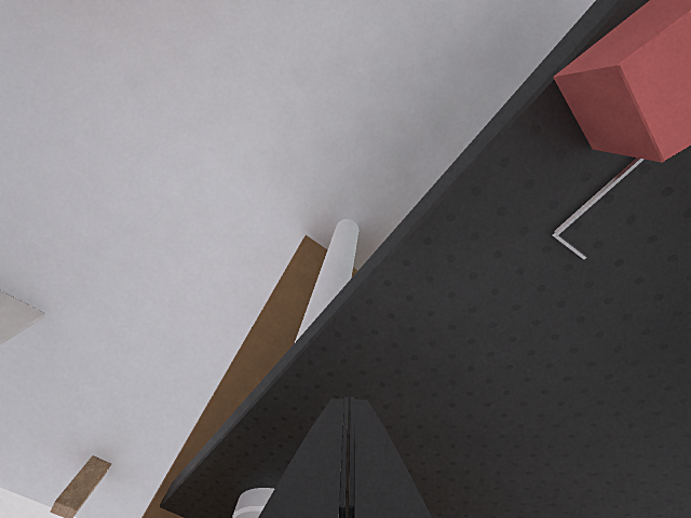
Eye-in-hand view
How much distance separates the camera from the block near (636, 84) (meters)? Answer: 0.100 meters.
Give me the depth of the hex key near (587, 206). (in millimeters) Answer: 157 millimeters.
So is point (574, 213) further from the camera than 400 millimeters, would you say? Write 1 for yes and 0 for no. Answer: 0
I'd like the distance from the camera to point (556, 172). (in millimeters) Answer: Close to 154 millimeters.
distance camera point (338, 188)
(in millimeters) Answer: Roughly 1075 millimeters.
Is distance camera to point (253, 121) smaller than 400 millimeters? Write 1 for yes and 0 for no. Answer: 0
